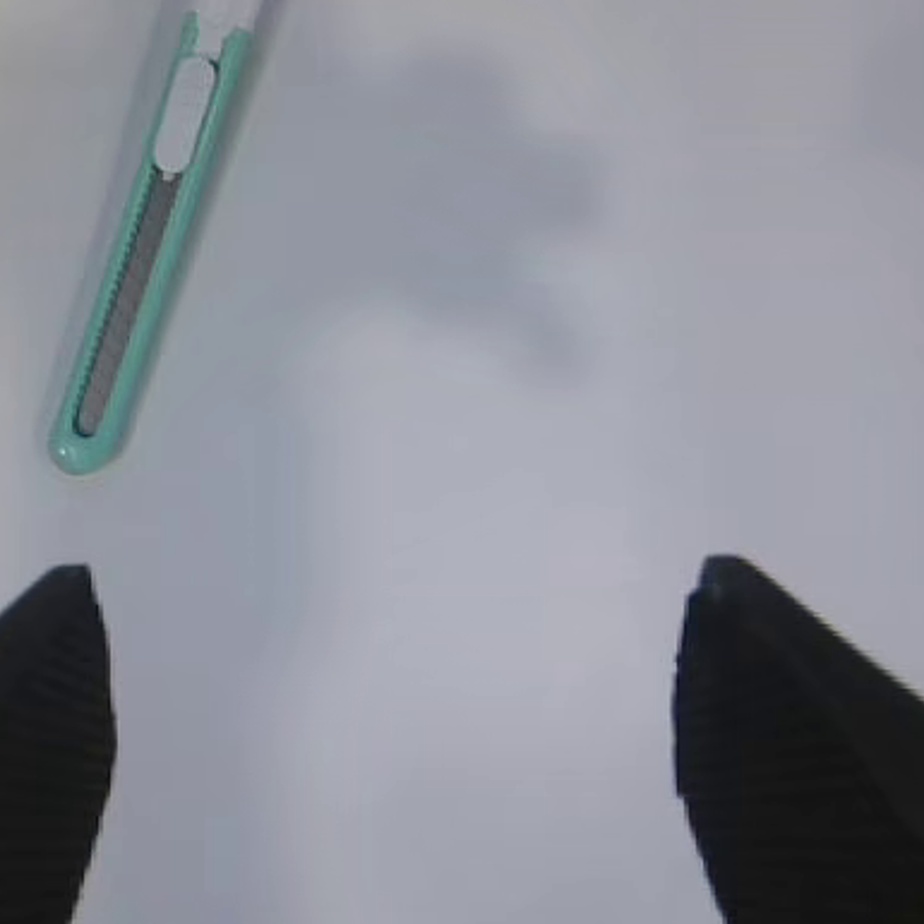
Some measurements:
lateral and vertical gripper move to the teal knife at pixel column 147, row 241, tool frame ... Left by 5 cm, then down by 2 cm.
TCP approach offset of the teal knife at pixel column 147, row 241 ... 17 cm.
